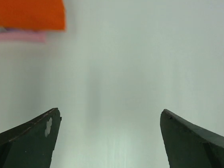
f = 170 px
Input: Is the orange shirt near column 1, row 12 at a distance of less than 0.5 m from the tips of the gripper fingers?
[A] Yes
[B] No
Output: [A]
